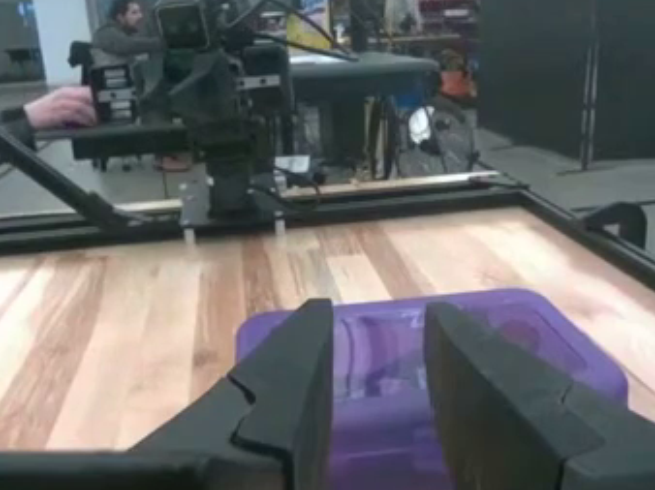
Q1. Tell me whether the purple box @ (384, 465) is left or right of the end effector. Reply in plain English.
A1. To center on the purple box @ (384, 465), the arm must translate right.

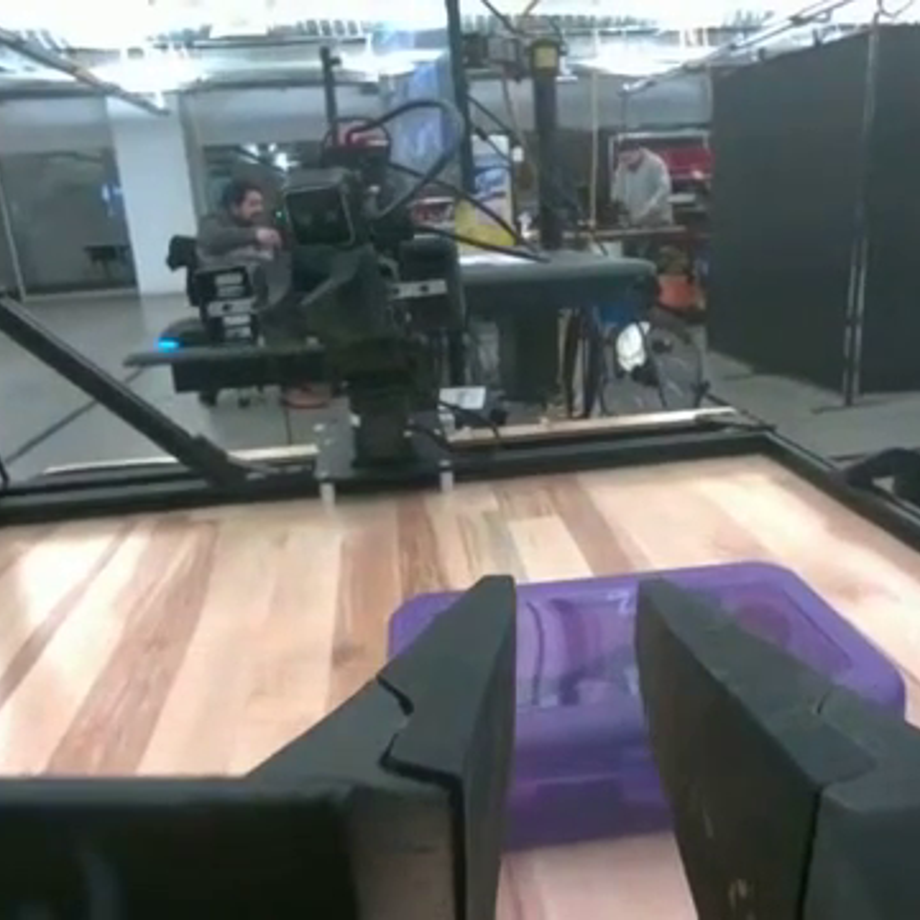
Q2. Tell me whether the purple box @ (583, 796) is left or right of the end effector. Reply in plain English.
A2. To center on the purple box @ (583, 796), the arm must translate right.

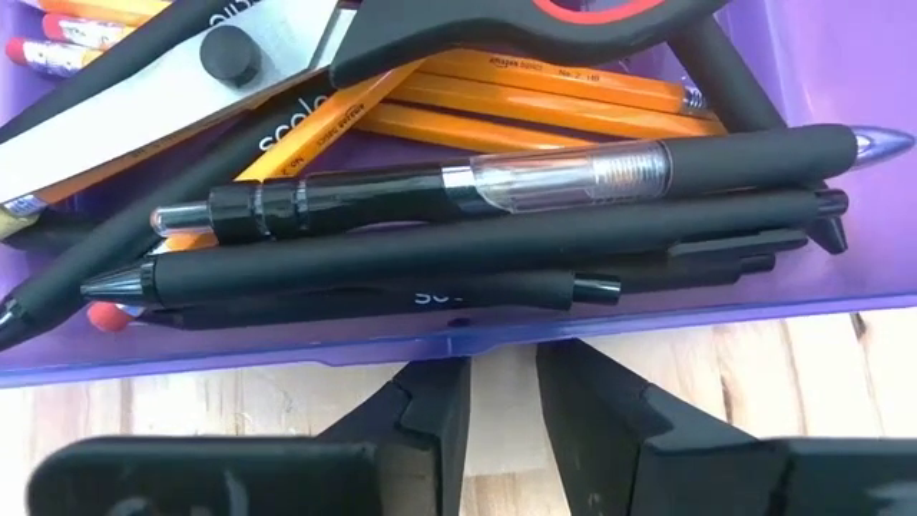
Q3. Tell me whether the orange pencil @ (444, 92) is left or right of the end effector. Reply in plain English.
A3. To center on the orange pencil @ (444, 92), the arm must translate left.

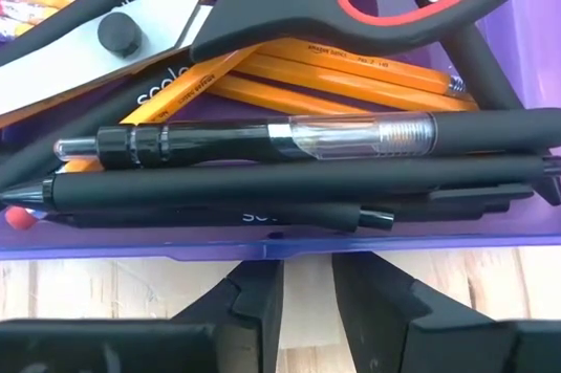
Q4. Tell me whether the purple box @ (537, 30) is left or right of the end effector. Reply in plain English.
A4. To center on the purple box @ (537, 30), the arm must translate right.

